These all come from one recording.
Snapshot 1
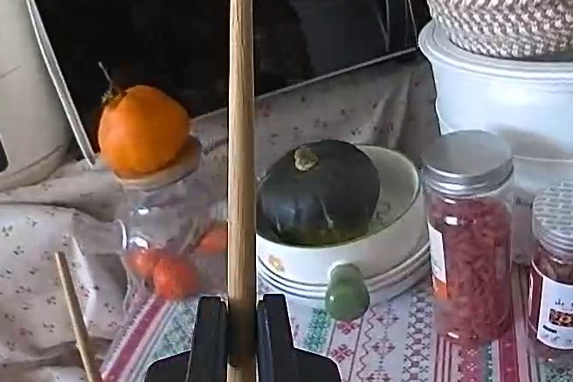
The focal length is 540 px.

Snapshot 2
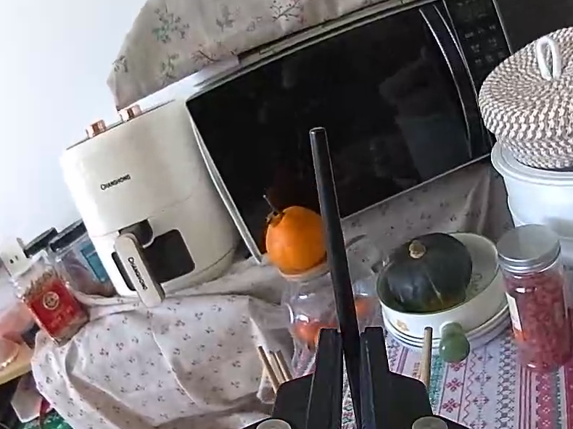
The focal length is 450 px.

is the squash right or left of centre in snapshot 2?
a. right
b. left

a

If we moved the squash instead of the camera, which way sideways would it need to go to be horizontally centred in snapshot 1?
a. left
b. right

b

